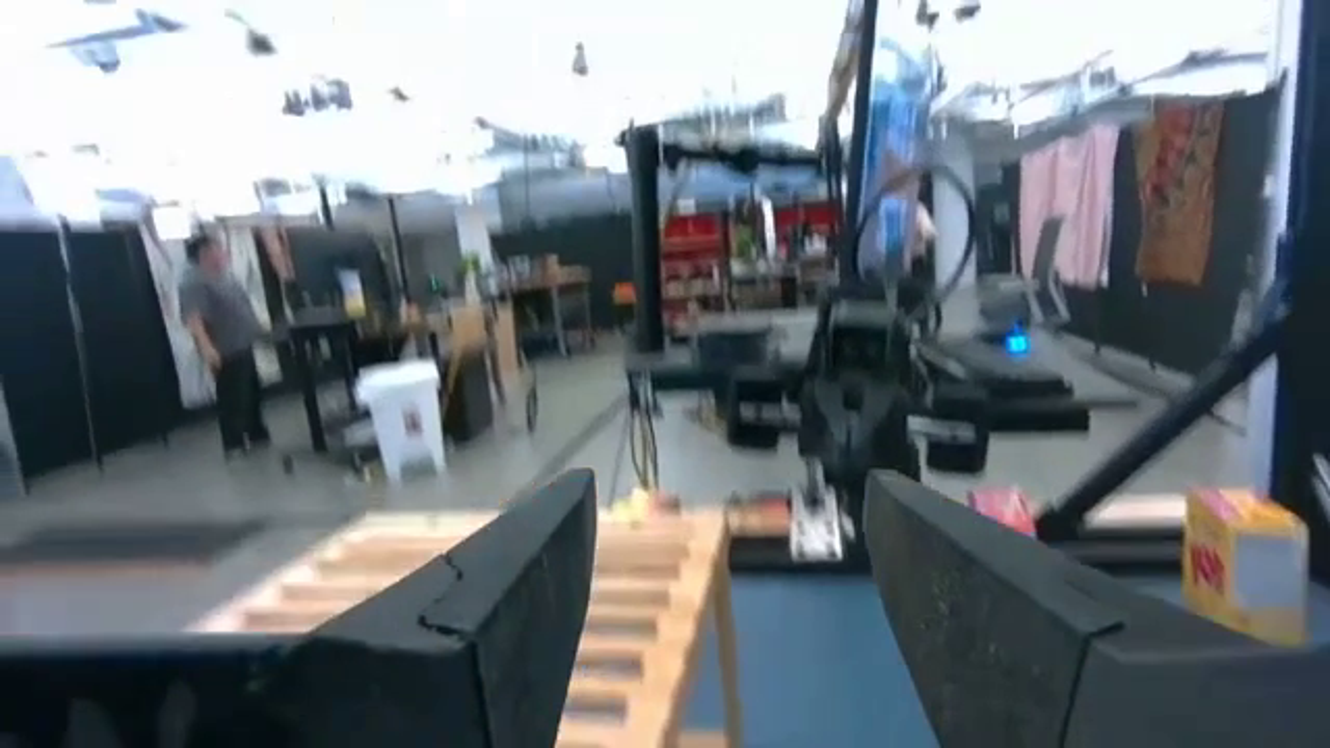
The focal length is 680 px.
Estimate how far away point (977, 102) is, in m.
4.604
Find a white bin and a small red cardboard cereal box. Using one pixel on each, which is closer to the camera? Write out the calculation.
White bin: at (400, 385), depth ≈ 370.0 cm
Small red cardboard cereal box: at (1004, 497), depth ≈ 51.2 cm
Depths: 51.2 < 370.0
Closer: small red cardboard cereal box
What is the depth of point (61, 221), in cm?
445.1
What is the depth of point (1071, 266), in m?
4.655
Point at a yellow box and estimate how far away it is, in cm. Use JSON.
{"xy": [1243, 537], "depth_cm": 43.1}
